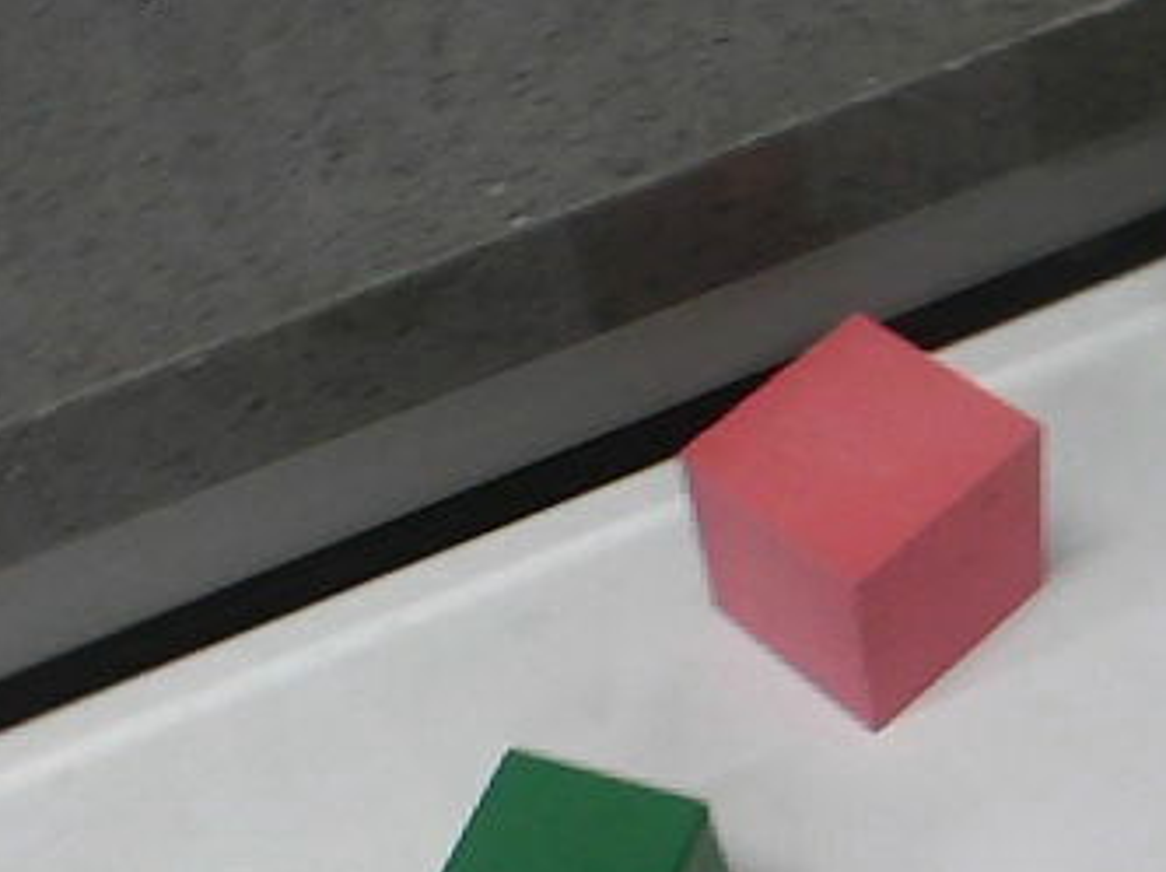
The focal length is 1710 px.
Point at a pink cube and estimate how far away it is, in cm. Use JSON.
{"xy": [866, 499], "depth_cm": 38.2}
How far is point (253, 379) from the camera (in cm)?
40.4
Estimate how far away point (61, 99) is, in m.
0.47
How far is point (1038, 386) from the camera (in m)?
0.47
